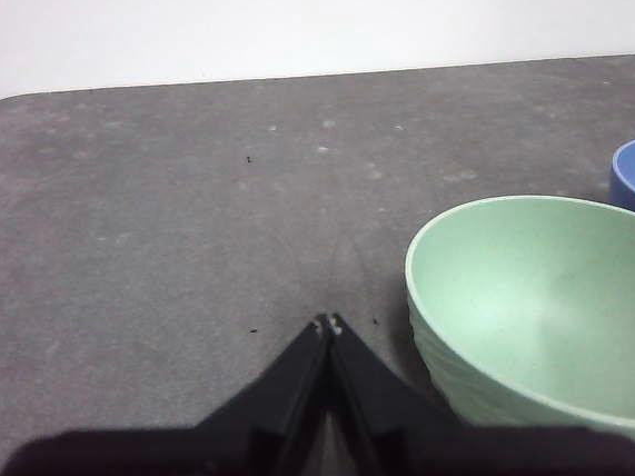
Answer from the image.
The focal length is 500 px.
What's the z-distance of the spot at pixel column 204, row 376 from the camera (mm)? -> roughly 285 mm
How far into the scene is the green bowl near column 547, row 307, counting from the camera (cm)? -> roughly 29.2 cm
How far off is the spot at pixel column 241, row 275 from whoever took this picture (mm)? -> roughly 359 mm
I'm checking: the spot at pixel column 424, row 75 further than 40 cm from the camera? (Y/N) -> Y
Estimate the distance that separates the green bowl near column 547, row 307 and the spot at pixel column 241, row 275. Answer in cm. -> roughly 19.9 cm
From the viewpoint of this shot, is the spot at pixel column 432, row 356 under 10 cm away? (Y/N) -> N
